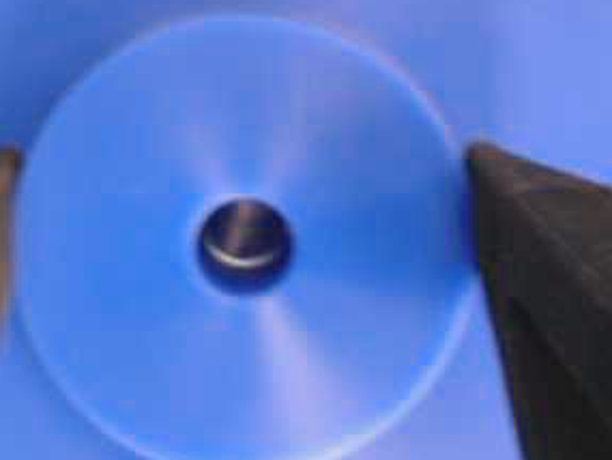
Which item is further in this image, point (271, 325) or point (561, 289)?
point (271, 325)

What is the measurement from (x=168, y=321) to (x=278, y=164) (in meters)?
0.021

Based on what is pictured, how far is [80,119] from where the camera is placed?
14.1 cm

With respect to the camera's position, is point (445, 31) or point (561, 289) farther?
point (445, 31)

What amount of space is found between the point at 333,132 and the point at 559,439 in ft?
0.125

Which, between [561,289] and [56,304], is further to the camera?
[56,304]

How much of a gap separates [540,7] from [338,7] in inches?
0.94

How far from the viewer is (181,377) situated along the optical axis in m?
0.150

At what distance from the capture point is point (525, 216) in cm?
13.5

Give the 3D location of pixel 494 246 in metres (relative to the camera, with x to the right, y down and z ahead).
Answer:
(0.021, 0.002, 0.150)

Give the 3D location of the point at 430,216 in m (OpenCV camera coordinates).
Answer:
(0.013, -0.002, 0.147)

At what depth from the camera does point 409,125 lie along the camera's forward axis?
0.468 feet

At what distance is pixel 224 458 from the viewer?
151 mm

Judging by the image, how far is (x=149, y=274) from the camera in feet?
0.482

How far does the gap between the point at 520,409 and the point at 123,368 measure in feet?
0.139

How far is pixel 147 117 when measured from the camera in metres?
0.141

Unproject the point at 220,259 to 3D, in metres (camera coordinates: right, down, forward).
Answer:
(-0.010, 0.003, 0.155)

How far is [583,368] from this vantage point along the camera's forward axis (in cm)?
11.8

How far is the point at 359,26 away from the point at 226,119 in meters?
0.022

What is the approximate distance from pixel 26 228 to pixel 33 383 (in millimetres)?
18

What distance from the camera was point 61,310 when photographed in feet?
0.485
